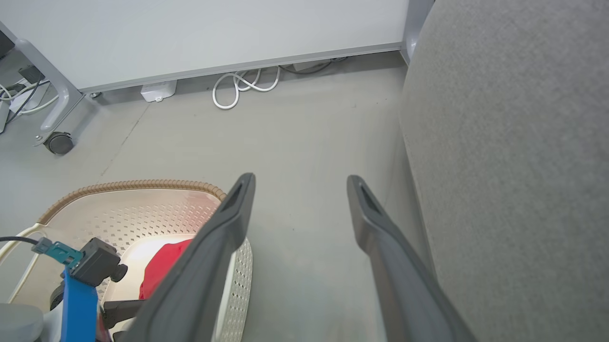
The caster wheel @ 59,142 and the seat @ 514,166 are 0.921 m apart.
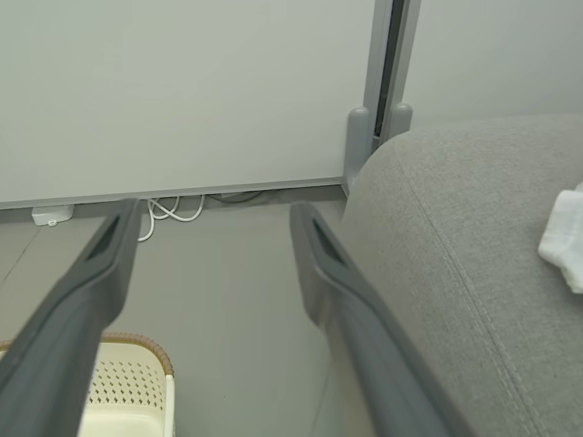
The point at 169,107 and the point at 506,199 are 0.573 m apart.
